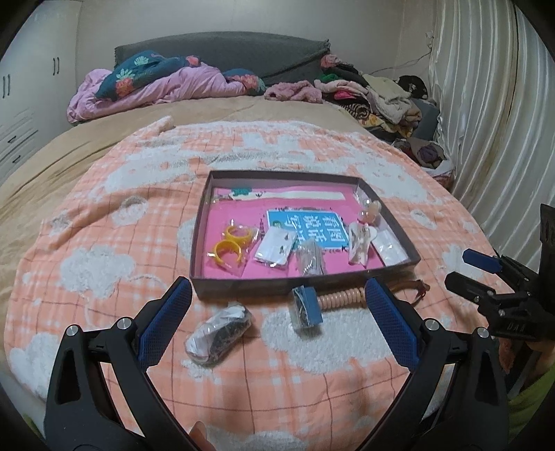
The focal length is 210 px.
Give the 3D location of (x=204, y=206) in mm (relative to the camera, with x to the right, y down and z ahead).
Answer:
(-110, -23, 312)

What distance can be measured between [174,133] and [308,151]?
450mm

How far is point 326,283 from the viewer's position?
0.762ft

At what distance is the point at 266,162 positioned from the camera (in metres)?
0.49

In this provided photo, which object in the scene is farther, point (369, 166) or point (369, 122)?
point (369, 122)

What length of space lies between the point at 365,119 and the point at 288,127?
43.43 inches

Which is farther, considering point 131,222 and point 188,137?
point 188,137

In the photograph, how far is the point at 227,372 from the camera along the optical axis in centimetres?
16.7

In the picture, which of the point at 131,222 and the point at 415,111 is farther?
the point at 415,111

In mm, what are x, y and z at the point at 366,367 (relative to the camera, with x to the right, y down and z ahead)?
(98, 160, 178)

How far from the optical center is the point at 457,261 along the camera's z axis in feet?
1.01

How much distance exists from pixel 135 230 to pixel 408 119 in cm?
199.5

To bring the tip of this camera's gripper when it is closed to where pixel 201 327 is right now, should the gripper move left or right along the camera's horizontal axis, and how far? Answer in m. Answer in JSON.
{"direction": "left", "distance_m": 0.073}

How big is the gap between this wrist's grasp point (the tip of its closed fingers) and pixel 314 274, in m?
0.12

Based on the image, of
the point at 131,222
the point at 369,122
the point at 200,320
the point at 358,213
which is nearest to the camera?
the point at 200,320

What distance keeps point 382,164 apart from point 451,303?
48.7cm

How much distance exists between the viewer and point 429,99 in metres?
1.40

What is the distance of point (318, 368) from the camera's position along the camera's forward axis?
178mm

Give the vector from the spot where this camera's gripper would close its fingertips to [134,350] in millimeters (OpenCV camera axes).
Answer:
(-50, 11, -78)

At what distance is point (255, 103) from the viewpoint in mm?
1128

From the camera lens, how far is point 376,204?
1.122ft

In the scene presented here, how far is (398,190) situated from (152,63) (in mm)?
1625

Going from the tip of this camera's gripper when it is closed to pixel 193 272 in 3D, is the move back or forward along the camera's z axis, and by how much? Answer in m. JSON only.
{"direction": "forward", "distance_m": 0.081}

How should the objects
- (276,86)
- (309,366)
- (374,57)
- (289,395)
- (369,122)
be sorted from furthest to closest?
(374,57), (369,122), (276,86), (309,366), (289,395)

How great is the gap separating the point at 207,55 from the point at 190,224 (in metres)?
1.96

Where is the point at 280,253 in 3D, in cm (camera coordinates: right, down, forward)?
(0.4, 4.2, 27.1)

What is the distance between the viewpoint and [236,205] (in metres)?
0.35
